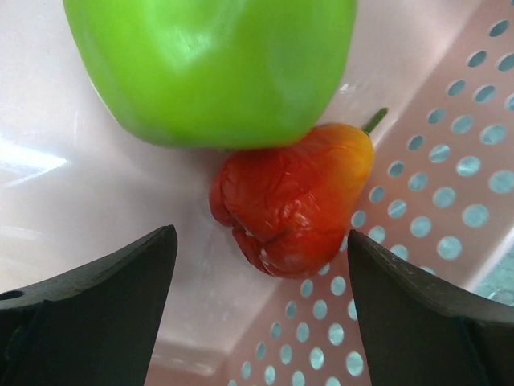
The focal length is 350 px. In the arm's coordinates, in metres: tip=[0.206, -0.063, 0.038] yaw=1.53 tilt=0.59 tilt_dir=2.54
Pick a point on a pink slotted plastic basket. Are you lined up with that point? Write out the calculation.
Pink slotted plastic basket: pixel (488, 71)
Where the gripper would land: (261, 235)
Offset right in the image ≈ 0.097 m
Offset up in the image ≈ 0.067 m
Image right, in the arm's axes = (cos(yaw), sin(yaw)) = (cos(1.53), sin(1.53)) = (0.041, 0.999)
Image up, in the arm's axes = (-sin(yaw), cos(yaw)) = (-0.999, 0.041)
Move = offset right * image right + offset up * image up = 0.097 * (0.041, 0.999) + 0.067 * (-0.999, 0.041) = (-0.063, 0.100) m
New position = tip + move = (0.206, -0.063) + (-0.063, 0.100) = (0.143, 0.037) m
Distance to move = sqrt((-0.063)^2 + 0.100^2) = 0.118 m
Lined up (within 0.02 m)? 0.118 >= 0.02, so no
